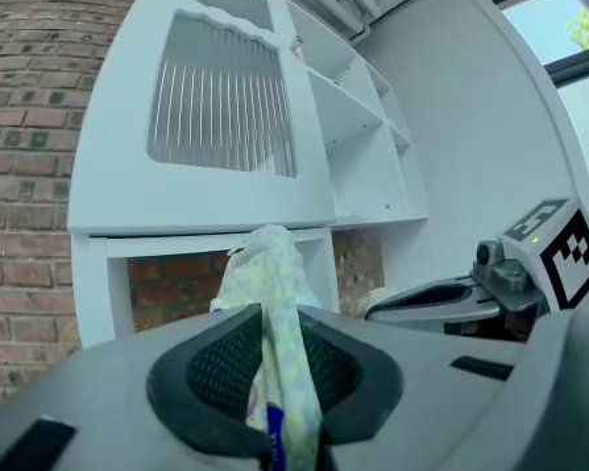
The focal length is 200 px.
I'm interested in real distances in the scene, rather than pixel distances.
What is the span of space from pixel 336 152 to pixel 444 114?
76.6cm

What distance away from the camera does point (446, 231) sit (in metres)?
0.75

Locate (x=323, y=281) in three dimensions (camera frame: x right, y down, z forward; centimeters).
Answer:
(4.3, 6.9, 29.5)

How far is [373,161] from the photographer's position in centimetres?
62.5

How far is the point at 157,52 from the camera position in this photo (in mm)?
132

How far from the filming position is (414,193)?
2.572ft

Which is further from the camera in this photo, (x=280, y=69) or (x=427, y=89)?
(x=427, y=89)

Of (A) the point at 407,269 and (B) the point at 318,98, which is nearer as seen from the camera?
(B) the point at 318,98

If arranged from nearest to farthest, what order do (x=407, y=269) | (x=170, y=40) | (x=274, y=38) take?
(x=170, y=40) → (x=274, y=38) → (x=407, y=269)

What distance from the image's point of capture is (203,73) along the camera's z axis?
6.94 inches

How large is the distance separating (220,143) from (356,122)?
531mm

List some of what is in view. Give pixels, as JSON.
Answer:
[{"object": "pack", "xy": [272, 279]}]

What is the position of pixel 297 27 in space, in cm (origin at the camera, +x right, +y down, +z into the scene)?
(2.8, -64.5, 42.9)

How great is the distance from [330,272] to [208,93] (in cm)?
28.4

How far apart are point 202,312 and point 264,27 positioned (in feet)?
2.08

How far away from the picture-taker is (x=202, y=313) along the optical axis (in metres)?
0.45

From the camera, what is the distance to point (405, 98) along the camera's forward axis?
98.6 cm

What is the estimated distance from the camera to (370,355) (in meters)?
0.06
